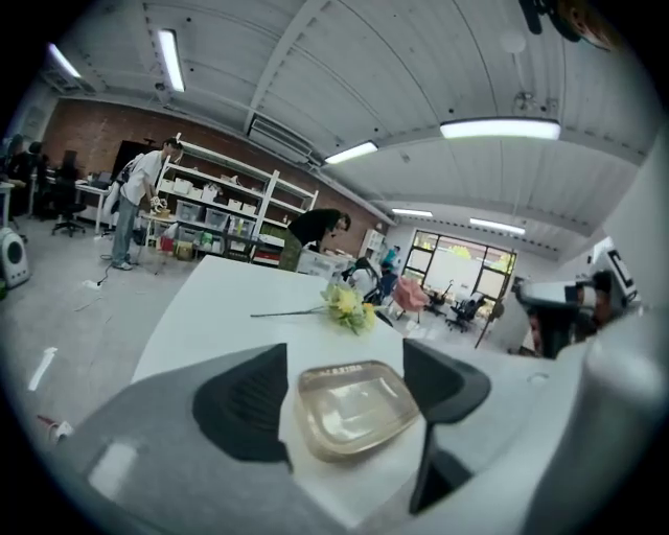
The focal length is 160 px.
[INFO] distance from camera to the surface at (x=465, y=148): 1.65m.
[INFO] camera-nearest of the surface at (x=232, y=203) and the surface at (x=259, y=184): The surface at (x=232, y=203).
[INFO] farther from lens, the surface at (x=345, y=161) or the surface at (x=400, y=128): The surface at (x=345, y=161).
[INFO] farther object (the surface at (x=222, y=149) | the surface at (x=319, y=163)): The surface at (x=319, y=163).
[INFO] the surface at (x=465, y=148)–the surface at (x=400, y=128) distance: 1.04m.
